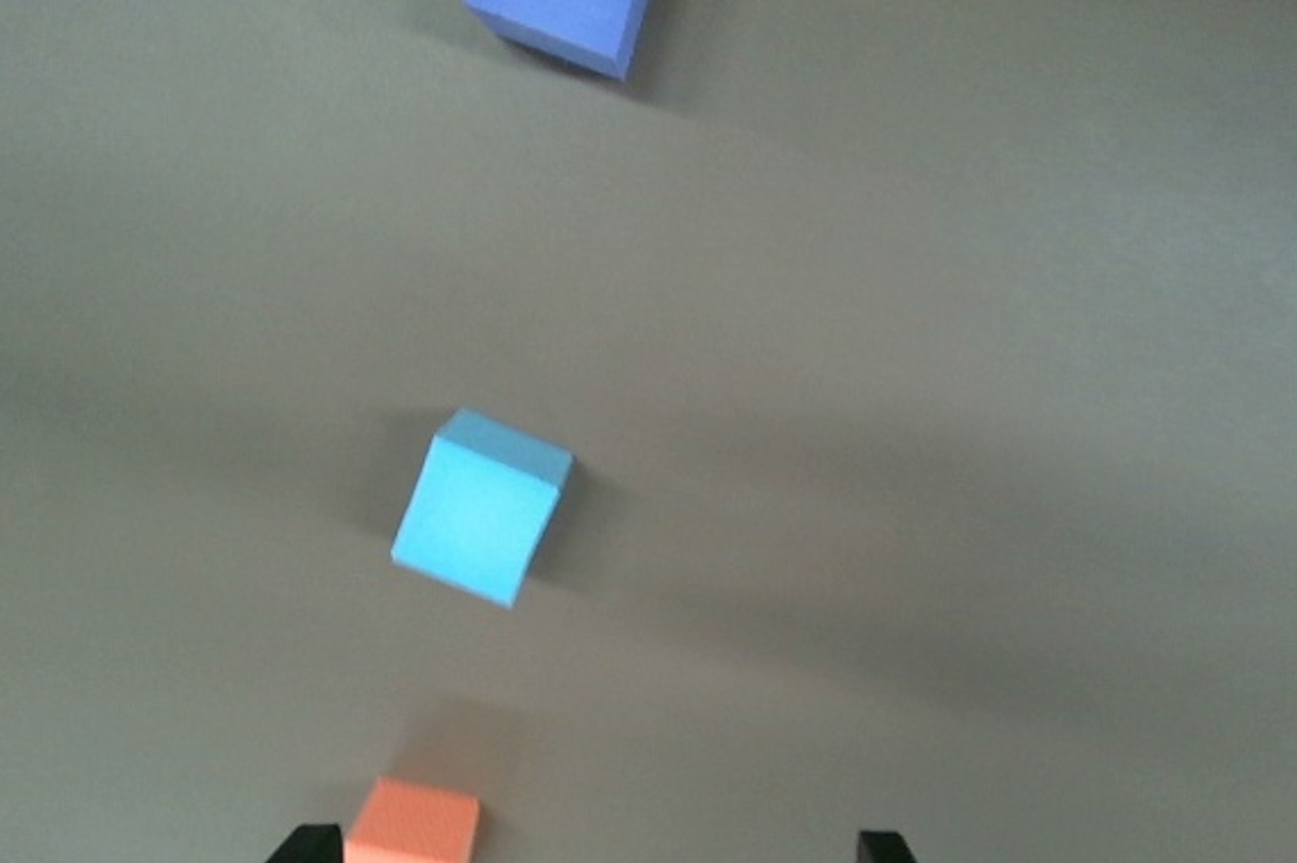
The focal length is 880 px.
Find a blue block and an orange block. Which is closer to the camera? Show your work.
Blue block: pixel (487, 493), depth ≈ 38.9 cm
Orange block: pixel (412, 839), depth ≈ 47.5 cm
Compare the depths: 38.9 < 47.5
Closer to the camera: blue block
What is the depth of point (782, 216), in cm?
40.4
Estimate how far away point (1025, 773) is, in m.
0.51
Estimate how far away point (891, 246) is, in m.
0.41
